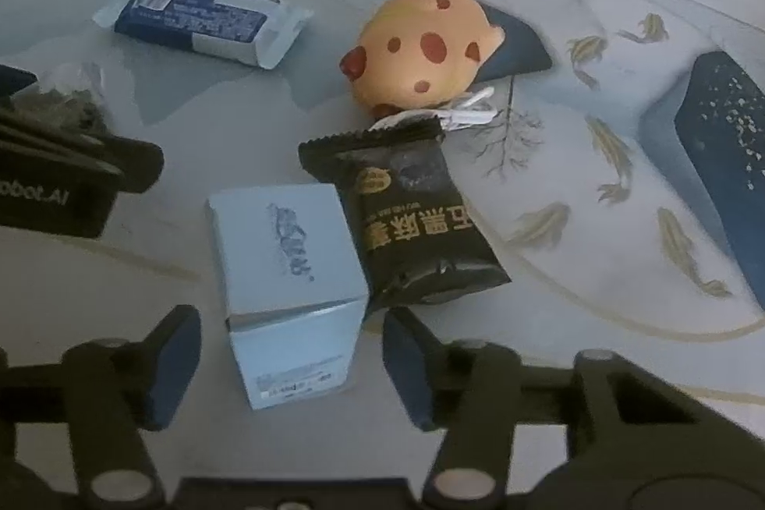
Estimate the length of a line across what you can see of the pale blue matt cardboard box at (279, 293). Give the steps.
True size ≈ 2.7 cm
Endpoints: (225, 302), (365, 280)
Size in pixels = √((365 − 225)² + (302 − 280)²) = 142 px
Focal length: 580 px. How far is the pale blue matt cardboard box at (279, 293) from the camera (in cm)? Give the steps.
Depth = focal length × true size ÷ size in pixels = 580 × 2.7 ÷ 142 = 11.0 cm
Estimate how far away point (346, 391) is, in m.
0.180
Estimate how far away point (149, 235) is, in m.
0.213
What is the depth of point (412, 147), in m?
0.201
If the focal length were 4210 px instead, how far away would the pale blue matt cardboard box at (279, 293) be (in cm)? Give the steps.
Depth = focal length × true size ÷ size in pixels = 4210 × 2.7 ÷ 142 = 80.0 cm
